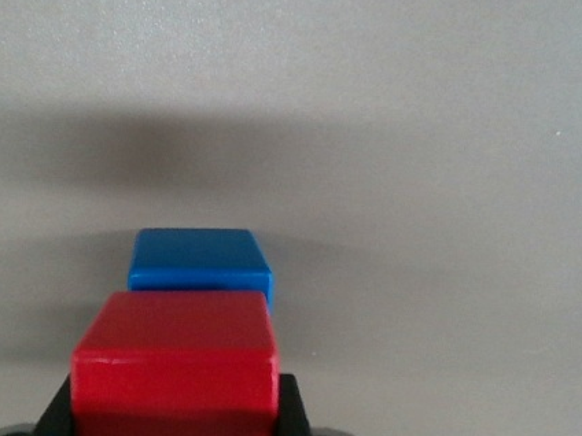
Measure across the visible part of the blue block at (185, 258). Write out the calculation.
Physical size: about 5.1 cm
Opposite edges: (132, 252), (271, 270)
Size in the image = sqrt((271 - 132)^2 + (270 - 252)^2) = 140 px
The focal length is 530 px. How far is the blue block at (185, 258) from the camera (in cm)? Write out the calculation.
Depth = focal length * physical size / size in the image = 530 * 5.1 / 140 = 19.3 cm
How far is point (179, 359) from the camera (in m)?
0.13
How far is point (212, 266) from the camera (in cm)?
18.5
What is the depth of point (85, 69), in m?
0.20
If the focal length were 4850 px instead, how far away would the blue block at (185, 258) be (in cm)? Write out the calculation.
Depth = focal length * physical size / size in the image = 4850 * 5.1 / 140 = 176.7 cm
